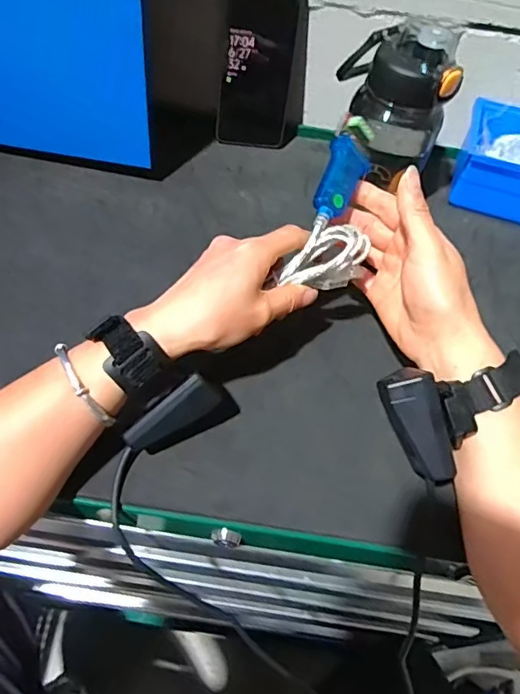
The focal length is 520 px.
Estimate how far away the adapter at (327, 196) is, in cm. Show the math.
Edge pixels: (361, 117), (291, 284)
Real size ≈ 13.6 cm
Apparent size = √((361 - 291)² + (284 - 117)²) = 181 px
Depth = focal length × real size / apparent size = 520 × 13.6 / 181 = 39.1 cm
